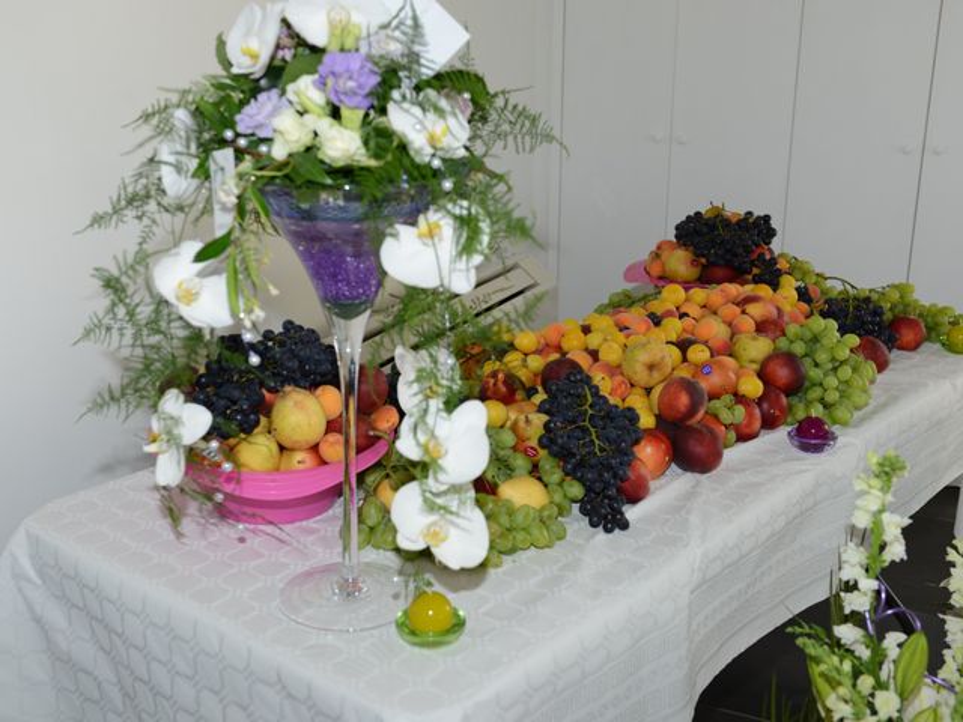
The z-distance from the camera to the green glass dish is 6ft.
